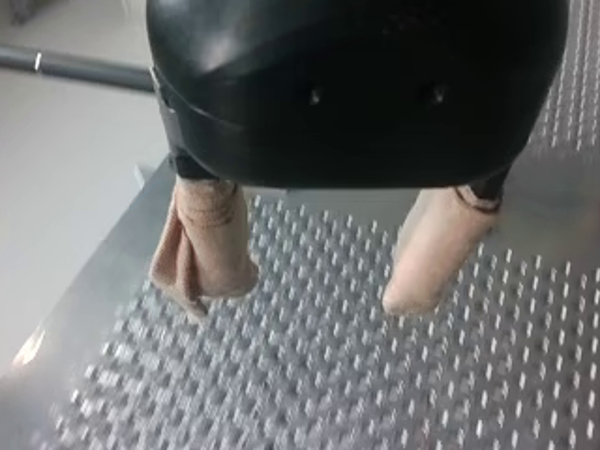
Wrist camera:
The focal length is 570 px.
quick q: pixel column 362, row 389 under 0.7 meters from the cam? Yes
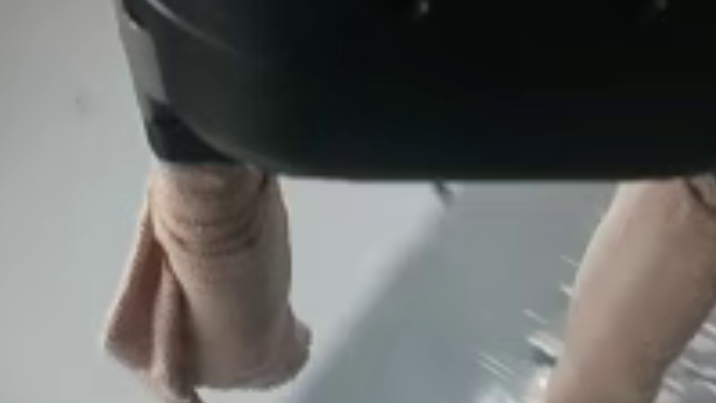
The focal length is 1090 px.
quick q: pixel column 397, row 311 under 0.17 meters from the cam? No
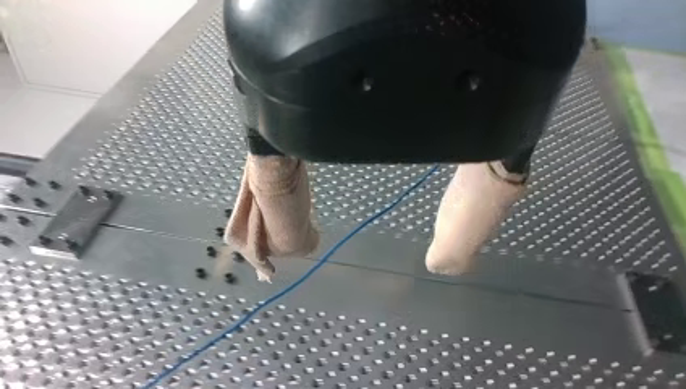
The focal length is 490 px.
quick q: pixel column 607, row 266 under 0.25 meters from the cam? No
